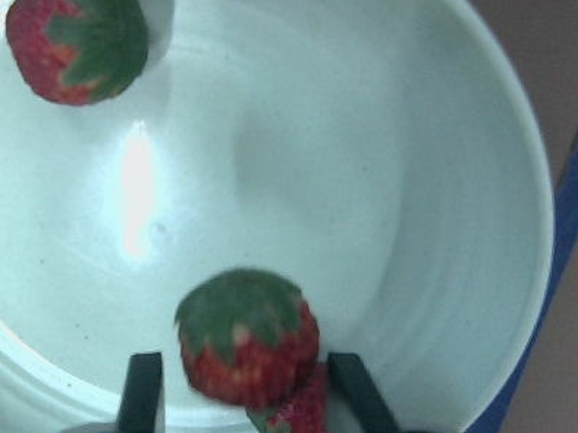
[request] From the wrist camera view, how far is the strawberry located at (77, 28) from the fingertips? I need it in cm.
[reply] 9.1 cm
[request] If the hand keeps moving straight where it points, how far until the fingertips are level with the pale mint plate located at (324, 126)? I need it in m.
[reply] 0.031 m
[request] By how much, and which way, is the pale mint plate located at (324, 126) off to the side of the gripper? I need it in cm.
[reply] Right 2.0 cm
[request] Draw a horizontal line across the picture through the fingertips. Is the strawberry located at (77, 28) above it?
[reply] Yes
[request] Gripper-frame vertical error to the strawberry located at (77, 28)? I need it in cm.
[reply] Up 8.3 cm
